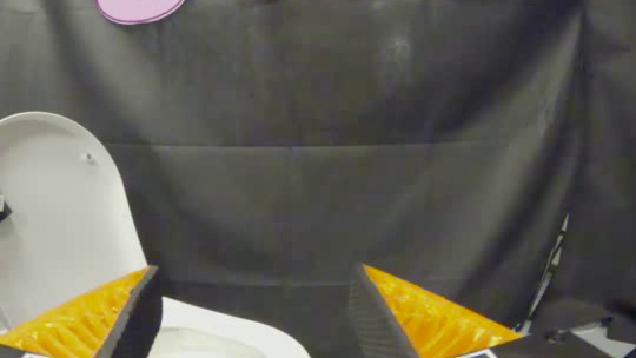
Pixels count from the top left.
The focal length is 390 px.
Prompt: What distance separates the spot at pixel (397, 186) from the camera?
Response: 84.3 cm

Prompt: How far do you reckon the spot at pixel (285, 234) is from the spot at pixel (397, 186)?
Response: 27.4 cm

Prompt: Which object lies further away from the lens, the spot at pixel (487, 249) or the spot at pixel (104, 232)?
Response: The spot at pixel (487, 249)

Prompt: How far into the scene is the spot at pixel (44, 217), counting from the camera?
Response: 51.8 cm

